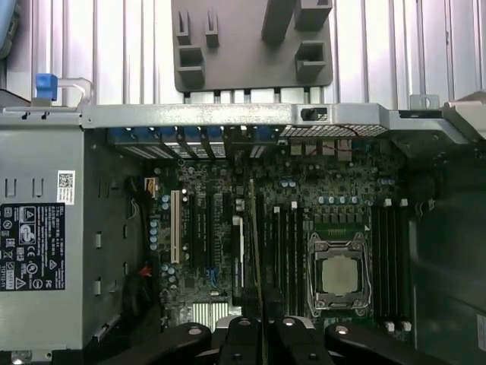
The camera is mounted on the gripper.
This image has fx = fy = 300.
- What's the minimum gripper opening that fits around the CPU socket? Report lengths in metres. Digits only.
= 0.07
